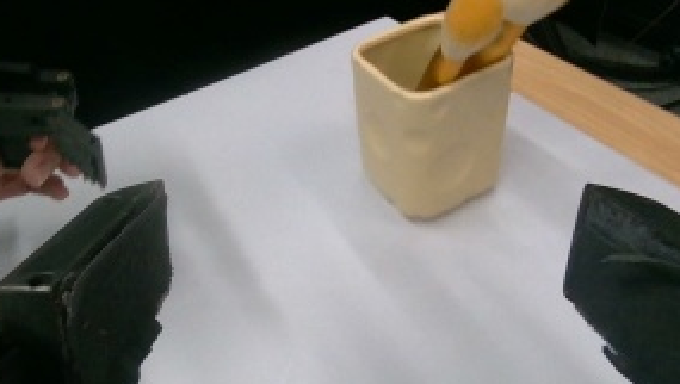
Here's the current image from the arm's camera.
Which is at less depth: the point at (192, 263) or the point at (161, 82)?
point at (192, 263)

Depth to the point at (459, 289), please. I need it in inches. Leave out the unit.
12.9

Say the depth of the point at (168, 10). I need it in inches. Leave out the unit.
46.8

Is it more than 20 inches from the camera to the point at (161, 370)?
no

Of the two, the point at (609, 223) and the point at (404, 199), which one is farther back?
point at (404, 199)

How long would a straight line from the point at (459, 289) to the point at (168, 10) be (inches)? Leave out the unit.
43.2

